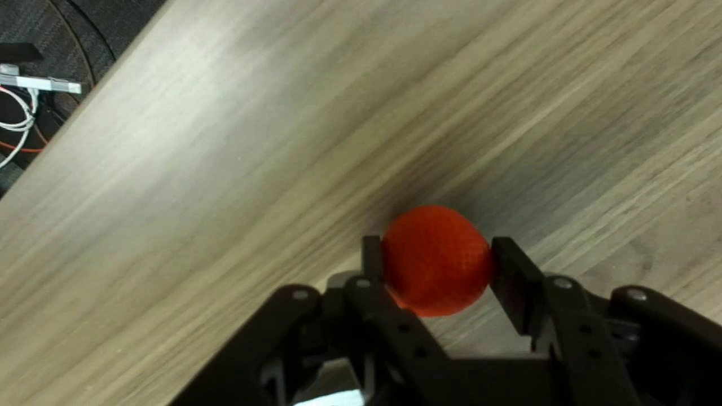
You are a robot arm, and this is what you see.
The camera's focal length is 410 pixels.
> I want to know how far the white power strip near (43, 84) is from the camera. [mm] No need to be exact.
1163 mm
